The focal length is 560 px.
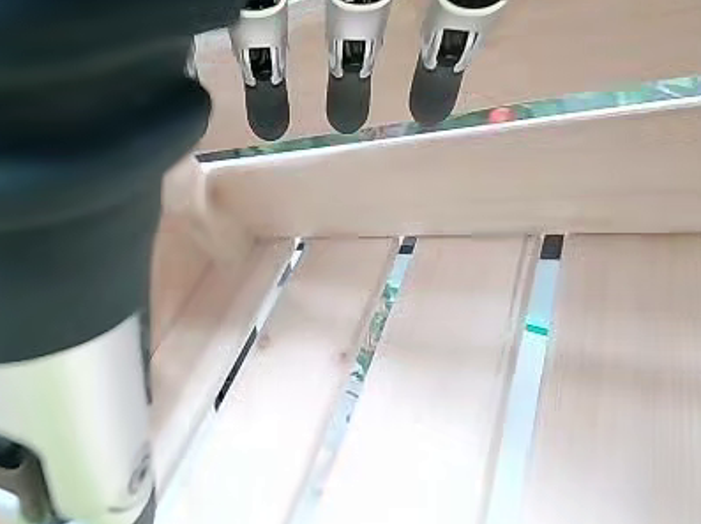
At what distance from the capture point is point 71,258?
2.24 inches

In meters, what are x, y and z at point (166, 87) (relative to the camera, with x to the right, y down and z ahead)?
(-0.019, -0.018, 0.056)

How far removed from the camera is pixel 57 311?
60mm

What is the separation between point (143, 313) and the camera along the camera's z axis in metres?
0.072

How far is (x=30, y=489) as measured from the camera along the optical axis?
0.243 ft

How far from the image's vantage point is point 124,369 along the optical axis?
7.2 centimetres

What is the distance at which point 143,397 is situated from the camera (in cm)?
8.3

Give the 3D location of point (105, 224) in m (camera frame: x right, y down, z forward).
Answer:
(-0.026, -0.004, 0.057)

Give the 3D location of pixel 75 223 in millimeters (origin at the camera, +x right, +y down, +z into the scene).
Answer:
(-28, -4, 54)

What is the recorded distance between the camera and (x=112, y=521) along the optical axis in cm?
8.3

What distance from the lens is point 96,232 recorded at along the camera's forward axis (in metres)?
0.057

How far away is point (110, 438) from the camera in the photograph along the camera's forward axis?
0.247ft
